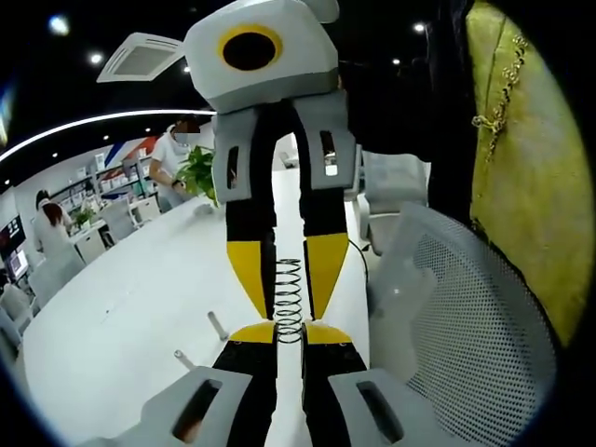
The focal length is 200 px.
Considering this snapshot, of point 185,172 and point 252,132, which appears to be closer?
point 252,132

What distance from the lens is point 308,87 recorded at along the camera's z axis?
0.087 metres

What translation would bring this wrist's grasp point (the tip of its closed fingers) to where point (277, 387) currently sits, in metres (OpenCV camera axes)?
(-0.023, 0.131, 0.068)

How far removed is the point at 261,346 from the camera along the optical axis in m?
0.077

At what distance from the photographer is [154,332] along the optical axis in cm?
26.5

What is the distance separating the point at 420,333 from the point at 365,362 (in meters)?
0.078

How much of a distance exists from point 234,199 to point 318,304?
72 millimetres

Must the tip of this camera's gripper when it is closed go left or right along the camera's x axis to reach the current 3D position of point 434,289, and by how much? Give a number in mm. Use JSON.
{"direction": "right", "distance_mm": 163}

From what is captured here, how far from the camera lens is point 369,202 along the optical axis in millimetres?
1194

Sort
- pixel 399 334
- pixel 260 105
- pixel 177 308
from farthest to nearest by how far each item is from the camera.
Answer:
pixel 177 308, pixel 399 334, pixel 260 105

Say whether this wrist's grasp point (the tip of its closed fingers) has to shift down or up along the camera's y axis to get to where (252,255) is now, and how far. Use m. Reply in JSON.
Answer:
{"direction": "up", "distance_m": 0.046}

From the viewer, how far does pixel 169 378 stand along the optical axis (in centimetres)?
18.4

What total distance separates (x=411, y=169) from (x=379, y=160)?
23.4 centimetres

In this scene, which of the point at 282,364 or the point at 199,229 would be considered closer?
the point at 282,364

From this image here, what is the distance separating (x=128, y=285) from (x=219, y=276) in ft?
1.056

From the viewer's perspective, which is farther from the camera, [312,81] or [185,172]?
[185,172]

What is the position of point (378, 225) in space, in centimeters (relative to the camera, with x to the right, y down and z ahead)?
(55.1, -3.9, 119.5)

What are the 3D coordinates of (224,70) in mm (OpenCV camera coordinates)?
(-33, -78, 67)

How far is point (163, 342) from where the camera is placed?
9.76 inches

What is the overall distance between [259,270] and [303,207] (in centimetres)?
3.9

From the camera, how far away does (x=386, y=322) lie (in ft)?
0.801

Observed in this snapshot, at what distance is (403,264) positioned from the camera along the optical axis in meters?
0.250

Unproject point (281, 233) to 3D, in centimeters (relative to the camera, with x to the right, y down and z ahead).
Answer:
(-3.6, 0.4, 58.5)

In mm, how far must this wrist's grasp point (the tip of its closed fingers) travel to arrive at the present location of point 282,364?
154

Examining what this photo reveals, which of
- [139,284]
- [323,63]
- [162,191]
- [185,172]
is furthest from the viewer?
[162,191]

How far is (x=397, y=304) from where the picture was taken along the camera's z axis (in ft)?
0.786

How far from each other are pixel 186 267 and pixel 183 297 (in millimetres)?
133
